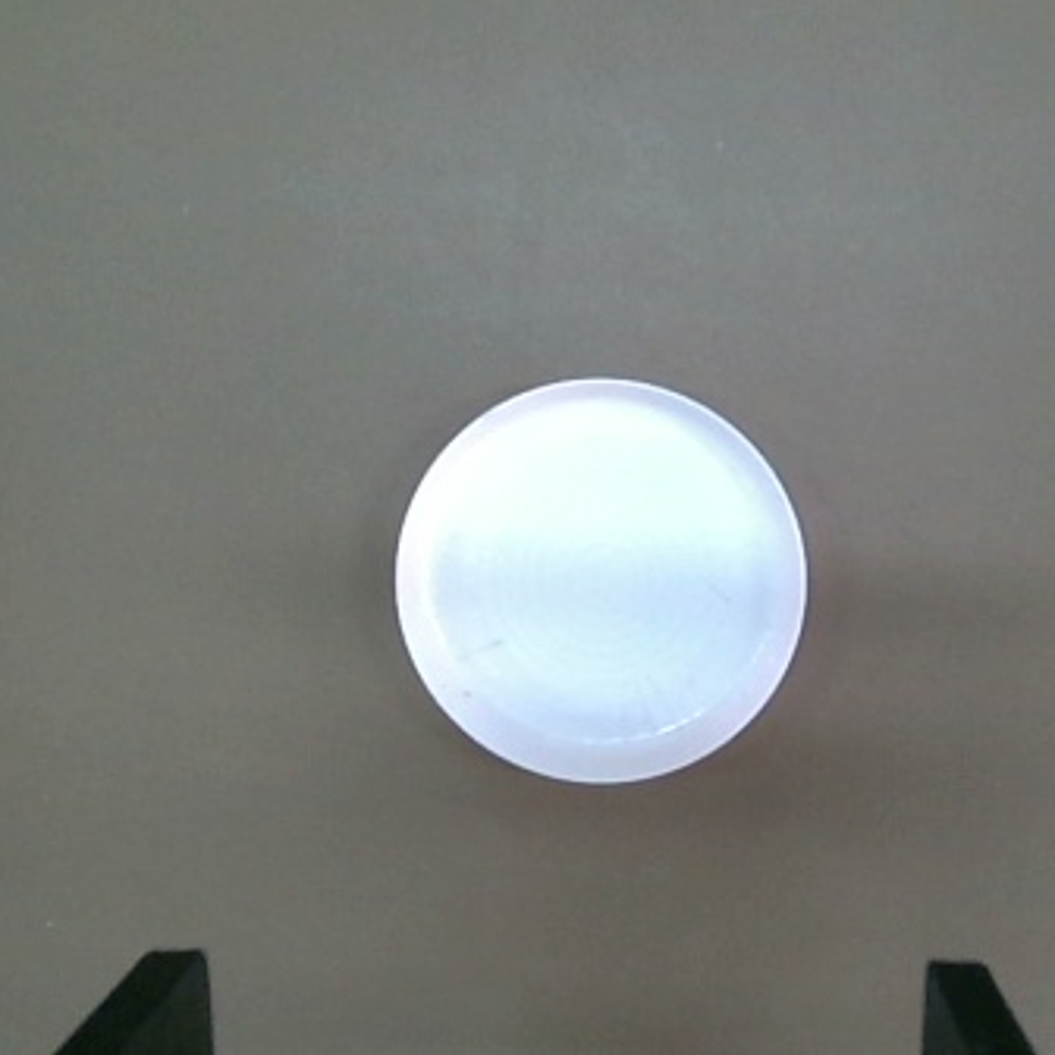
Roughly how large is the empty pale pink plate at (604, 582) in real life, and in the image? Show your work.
Real size ≈ 18.3 cm
Edges: (397, 582), (805, 582)
Apparent size = 805 − 397 = 408 px
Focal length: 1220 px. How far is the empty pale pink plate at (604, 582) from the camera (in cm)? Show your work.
Distance = focal length × real size / apparent size = 1220 × 18.3 / 408 = 54.7 cm
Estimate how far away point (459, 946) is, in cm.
58.7
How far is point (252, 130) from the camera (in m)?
0.534
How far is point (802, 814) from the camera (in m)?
0.576
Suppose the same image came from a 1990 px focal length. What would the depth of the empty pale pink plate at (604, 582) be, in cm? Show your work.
Distance = focal length × real size / apparent size = 1990 × 18.3 / 408 = 89.3 cm
